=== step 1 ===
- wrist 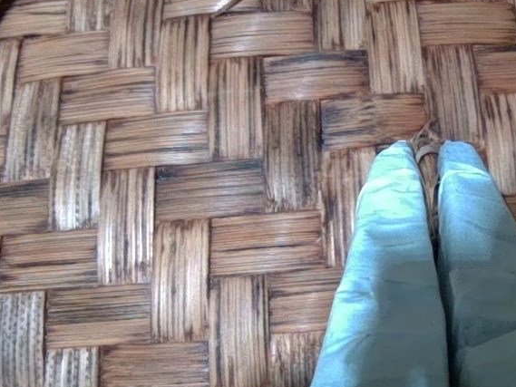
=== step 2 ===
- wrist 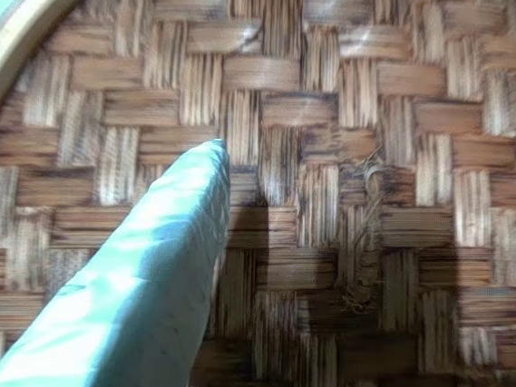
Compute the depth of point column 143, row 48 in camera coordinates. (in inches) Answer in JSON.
{"value_in": 7.5}

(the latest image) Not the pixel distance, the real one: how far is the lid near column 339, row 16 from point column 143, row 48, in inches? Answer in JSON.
{"value_in": 2.4}

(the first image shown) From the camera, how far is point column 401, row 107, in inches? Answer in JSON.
{"value_in": 5.0}

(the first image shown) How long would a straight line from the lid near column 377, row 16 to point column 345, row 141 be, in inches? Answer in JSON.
{"value_in": 1.3}

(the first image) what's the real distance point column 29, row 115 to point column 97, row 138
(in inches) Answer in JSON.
{"value_in": 0.7}

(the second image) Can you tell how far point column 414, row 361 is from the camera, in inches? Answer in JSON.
{"value_in": 6.6}

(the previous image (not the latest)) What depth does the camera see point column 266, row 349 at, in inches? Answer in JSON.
{"value_in": 4.9}

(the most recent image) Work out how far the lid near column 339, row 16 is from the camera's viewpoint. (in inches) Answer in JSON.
{"value_in": 7.3}

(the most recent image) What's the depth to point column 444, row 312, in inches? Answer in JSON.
{"value_in": 6.7}

